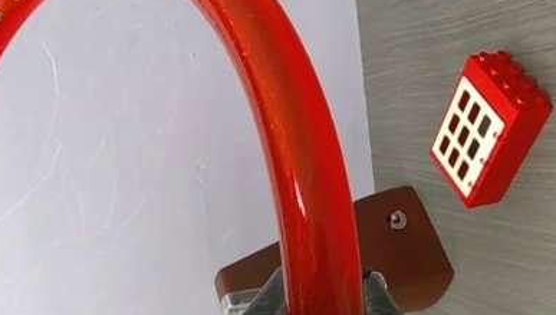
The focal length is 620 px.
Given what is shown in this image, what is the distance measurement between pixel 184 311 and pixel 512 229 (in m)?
0.373

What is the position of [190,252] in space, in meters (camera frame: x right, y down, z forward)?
(-0.093, 0.104, 0.679)

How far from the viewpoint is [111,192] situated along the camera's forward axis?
0.651 metres

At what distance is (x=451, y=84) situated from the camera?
1.684ft

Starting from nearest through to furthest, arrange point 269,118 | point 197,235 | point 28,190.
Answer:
point 269,118 → point 28,190 → point 197,235

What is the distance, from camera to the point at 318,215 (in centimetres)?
10.4

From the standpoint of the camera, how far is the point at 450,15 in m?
0.506

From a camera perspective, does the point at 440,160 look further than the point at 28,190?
No

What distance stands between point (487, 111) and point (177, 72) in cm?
35.3

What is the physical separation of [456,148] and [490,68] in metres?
0.068

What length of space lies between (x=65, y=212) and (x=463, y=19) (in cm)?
41.9

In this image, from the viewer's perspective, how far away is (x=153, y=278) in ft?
2.188

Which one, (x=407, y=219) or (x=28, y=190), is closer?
(x=407, y=219)

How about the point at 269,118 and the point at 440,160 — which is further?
the point at 440,160

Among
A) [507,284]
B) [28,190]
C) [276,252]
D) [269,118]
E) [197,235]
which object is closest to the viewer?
[269,118]

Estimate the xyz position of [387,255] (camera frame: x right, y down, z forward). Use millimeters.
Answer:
(99, 88, 546)

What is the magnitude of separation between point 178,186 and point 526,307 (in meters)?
0.377

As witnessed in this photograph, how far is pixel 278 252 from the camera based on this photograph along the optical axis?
1.765 ft

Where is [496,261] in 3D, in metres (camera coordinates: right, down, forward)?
(0.178, 0.084, 0.484)

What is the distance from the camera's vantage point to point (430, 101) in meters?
0.547

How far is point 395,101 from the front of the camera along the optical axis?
1.979 feet

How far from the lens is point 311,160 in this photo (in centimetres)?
10.4

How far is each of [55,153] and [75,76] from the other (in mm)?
77
